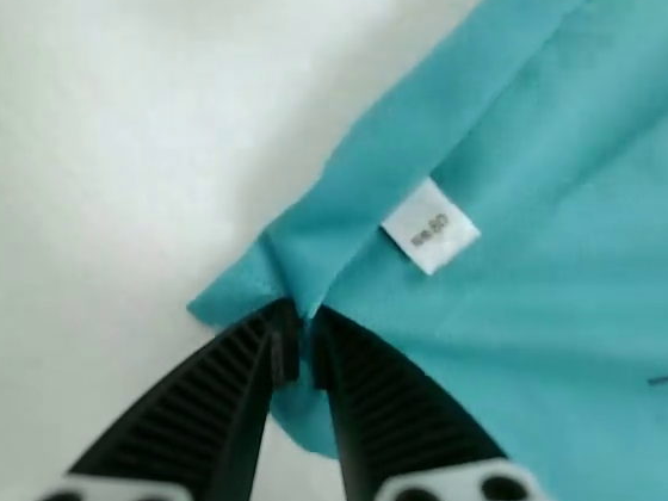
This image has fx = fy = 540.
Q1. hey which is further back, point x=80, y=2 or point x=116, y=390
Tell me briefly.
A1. Looking at point x=80, y=2 and point x=116, y=390, the one further back is point x=116, y=390.

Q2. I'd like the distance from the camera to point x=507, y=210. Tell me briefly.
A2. Seen from the camera, point x=507, y=210 lies at a depth of 14.0 centimeters.

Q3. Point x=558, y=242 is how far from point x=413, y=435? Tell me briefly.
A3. A straight line from point x=413, y=435 to point x=558, y=242 would be 7.7 centimeters long.

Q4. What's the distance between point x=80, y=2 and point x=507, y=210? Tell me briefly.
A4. Measured point to point, point x=80, y=2 and point x=507, y=210 are 11.8 centimeters apart.

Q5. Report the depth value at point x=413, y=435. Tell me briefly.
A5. Along the camera's viewing axis, point x=413, y=435 is 9.1 centimeters out.

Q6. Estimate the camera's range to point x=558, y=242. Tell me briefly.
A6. From the viewpoint of this photo, point x=558, y=242 is 14.3 centimeters away.

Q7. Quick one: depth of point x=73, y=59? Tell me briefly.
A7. The camera sees point x=73, y=59 at a depth of 13.4 centimeters.

